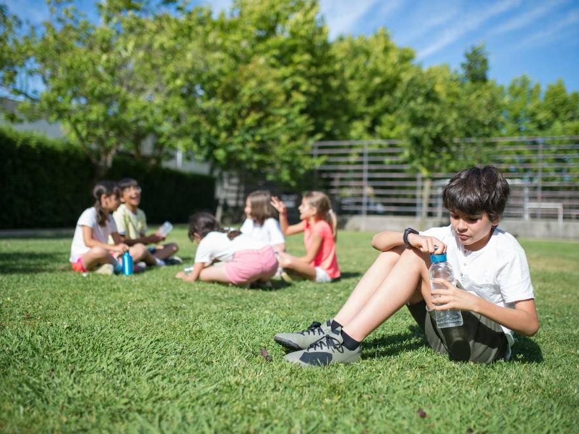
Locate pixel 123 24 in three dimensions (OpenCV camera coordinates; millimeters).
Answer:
(-5527, -6430, 15506)

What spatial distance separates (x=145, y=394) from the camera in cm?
212

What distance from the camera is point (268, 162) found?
61.6 ft

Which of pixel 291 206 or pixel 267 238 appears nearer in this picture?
pixel 267 238

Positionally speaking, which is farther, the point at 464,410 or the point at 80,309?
the point at 80,309

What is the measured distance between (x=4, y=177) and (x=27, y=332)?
37.9 ft

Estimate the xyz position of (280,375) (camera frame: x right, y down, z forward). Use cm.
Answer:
(-5, 83, 241)

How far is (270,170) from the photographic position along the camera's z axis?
62.1ft

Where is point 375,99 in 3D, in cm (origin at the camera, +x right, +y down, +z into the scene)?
(503, -691, 2701)

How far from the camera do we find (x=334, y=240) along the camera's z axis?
5950 mm

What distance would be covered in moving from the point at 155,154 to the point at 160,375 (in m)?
16.4

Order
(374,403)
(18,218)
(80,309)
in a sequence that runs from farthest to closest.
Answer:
(18,218), (80,309), (374,403)

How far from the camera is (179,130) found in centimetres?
1660

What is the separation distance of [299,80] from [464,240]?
2011 centimetres

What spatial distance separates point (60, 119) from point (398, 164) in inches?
501

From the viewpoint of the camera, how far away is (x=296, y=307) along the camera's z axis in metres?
4.19

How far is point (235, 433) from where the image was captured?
183 centimetres

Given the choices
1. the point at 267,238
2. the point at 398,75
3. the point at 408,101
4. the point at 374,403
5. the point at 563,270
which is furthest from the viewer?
the point at 398,75

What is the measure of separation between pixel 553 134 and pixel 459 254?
70.2 feet

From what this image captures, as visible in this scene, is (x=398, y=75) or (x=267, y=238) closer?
(x=267, y=238)

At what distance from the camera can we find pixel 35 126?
2229cm

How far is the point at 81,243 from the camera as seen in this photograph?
567cm

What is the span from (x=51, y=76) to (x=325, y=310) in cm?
1318
